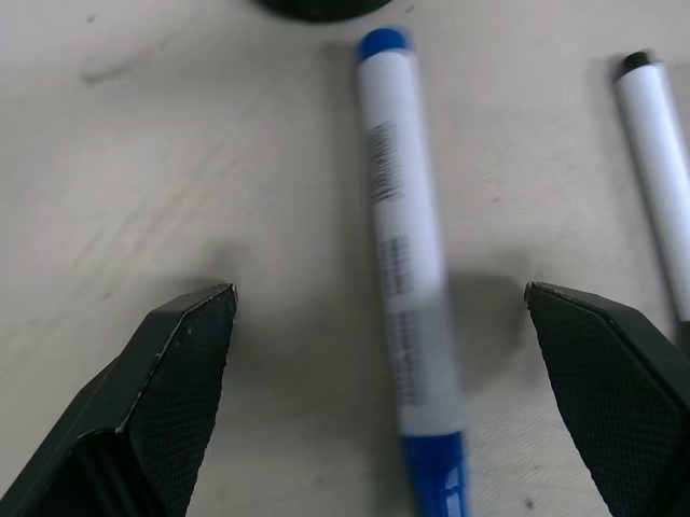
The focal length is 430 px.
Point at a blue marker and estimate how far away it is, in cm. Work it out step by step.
Position in the image: (404, 269)
Opposite edges: (380, 277), (444, 269)
Apparent size = √((444 - 380)² + (277 - 269)²) = 64 px
Physical size ≈ 1.6 cm
Depth = focal length × physical size / apparent size = 430 × 1.6 / 64 = 10.8 cm
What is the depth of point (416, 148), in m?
0.108
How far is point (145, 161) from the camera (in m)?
0.116
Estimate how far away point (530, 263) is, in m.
0.108
